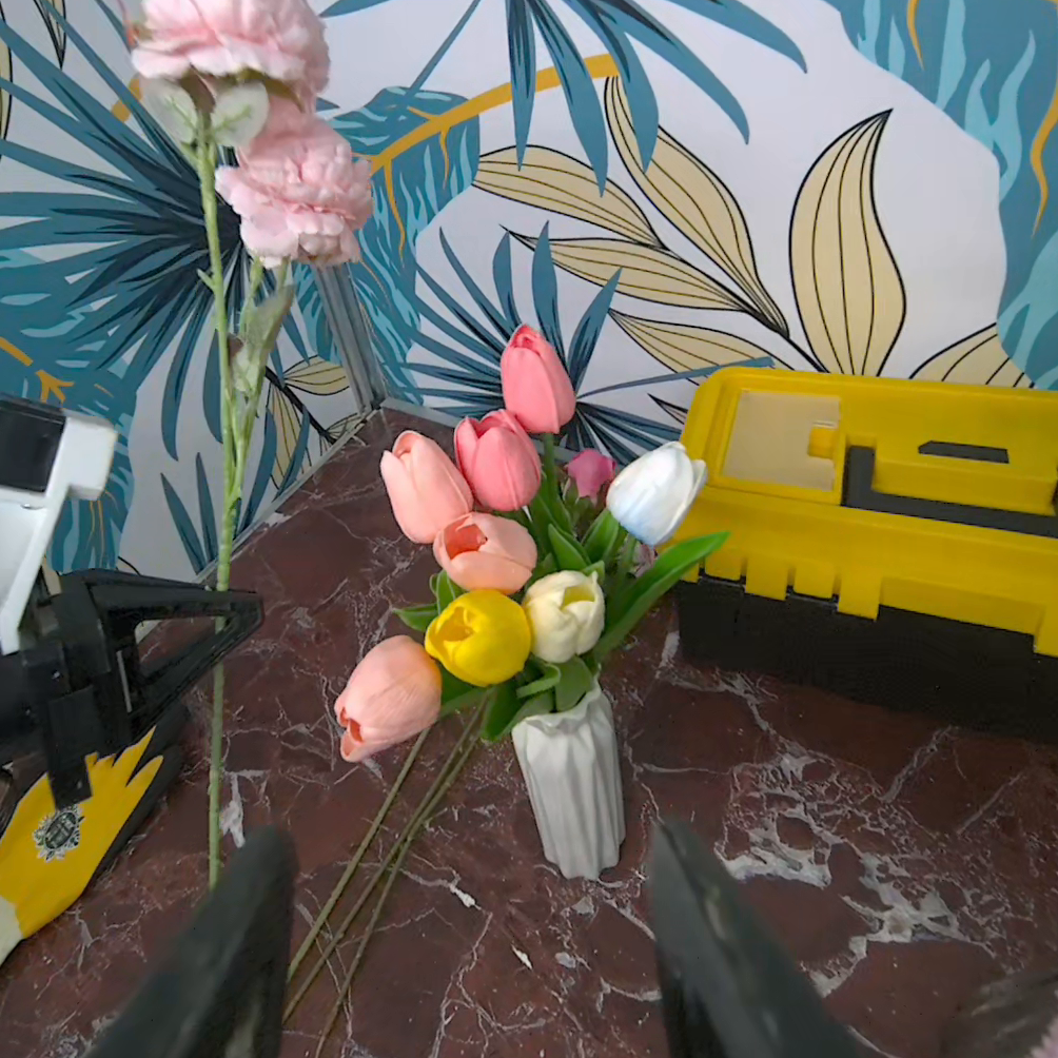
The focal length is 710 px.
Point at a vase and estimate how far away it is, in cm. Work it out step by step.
Position in the image: (565, 745)
Edges: (530, 801), (618, 776)
Apparent span = √((618 − 530)² + (801 − 776)²) = 91 px
Actual span ≈ 5.5 cm
Distance from the camera = focal length × actual span ÷ apparent span = 710 × 5.5 ÷ 91 = 42.9 cm
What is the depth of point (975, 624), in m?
0.423
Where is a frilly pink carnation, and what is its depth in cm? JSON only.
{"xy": [228, 21], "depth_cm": 24.7}
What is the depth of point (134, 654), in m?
0.316
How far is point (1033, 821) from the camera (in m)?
0.461
